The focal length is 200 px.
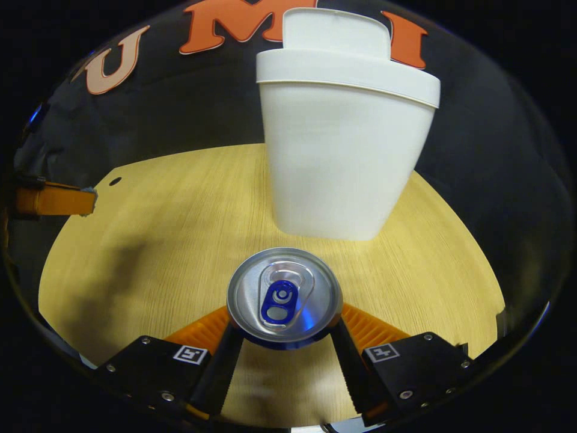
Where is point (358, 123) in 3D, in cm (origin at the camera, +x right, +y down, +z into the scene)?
(6.7, -10.1, 15.5)

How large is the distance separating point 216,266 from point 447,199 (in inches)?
29.60

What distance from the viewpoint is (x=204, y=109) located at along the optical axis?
0.359 m

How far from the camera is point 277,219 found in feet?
0.942

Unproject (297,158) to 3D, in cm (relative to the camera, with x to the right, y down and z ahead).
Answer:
(1.0, -7.0, 19.6)

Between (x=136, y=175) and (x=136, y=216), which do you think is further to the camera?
(x=136, y=175)

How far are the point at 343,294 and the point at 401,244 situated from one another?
141 mm

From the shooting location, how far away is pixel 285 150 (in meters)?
0.192

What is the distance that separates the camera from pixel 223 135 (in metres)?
0.453

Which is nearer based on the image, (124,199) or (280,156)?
(280,156)

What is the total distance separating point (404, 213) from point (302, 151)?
0.856 feet

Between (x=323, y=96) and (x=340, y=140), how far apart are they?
0.054 meters

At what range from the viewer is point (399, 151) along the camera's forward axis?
172 mm

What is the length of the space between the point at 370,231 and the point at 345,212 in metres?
0.063

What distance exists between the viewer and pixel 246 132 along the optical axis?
45.4cm

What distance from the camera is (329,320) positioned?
9.4 centimetres

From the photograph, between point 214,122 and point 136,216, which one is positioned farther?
point 214,122

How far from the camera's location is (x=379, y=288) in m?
0.222

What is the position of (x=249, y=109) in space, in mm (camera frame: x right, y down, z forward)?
(-92, -293, 387)

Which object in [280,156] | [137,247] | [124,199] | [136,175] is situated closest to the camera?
[280,156]

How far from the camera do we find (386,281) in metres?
0.229

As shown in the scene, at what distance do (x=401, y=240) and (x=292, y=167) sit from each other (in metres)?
0.225

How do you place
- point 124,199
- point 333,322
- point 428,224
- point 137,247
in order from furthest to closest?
point 124,199, point 428,224, point 137,247, point 333,322
